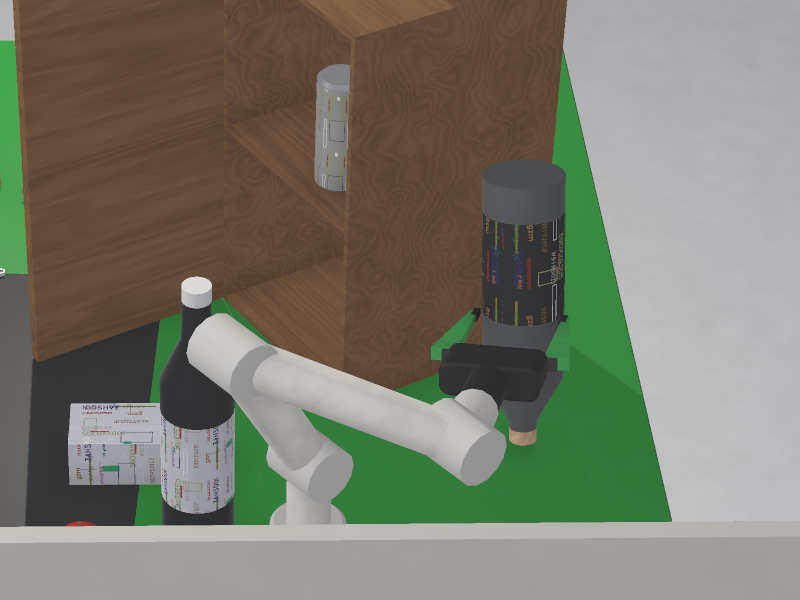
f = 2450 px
How far does the can located at (332,127) lie from the point of view of this shot in m?
2.61 meters.
camera to the bottle located at (523,270) distance pls
[m]
2.56 meters.
Estimate how far the can located at (332,127) lies from the bottle located at (523,270) in the physical scene. [m]
0.26 meters.
